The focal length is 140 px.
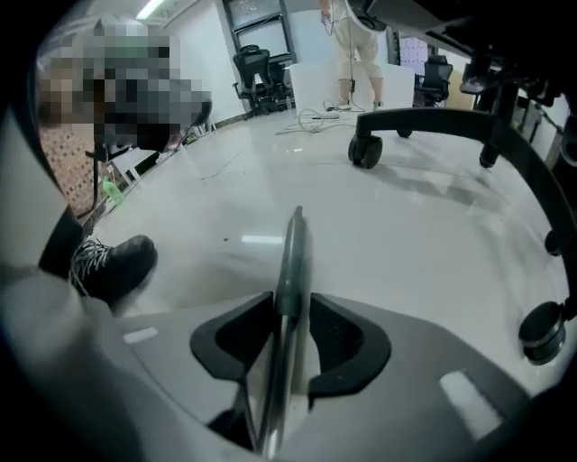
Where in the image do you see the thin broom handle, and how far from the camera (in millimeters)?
(290,258), 122 millimeters

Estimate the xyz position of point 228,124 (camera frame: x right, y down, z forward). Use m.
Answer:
(-1.069, -1.776, 1.893)

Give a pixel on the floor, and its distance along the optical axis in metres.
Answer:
(416, 225), 0.143 metres

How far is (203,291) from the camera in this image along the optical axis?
0.13m

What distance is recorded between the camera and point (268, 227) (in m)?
0.18

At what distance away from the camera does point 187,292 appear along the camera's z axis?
0.13 meters

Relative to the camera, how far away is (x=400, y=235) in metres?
0.14

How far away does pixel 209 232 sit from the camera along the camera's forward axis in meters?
0.19

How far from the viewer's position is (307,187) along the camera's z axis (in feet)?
0.74

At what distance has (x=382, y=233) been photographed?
146 millimetres

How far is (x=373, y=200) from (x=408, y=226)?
0.06 metres

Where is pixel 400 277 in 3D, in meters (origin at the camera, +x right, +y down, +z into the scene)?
(0.108, 0.049, 0.108)

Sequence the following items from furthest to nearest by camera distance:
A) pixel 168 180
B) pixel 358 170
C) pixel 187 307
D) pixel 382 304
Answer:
pixel 168 180 > pixel 358 170 > pixel 187 307 > pixel 382 304

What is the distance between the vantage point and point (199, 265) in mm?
155

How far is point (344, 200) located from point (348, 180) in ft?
0.19

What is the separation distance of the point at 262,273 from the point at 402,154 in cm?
43.6

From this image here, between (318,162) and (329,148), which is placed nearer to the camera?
(318,162)

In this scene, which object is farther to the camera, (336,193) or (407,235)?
(336,193)

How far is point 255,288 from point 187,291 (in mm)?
92
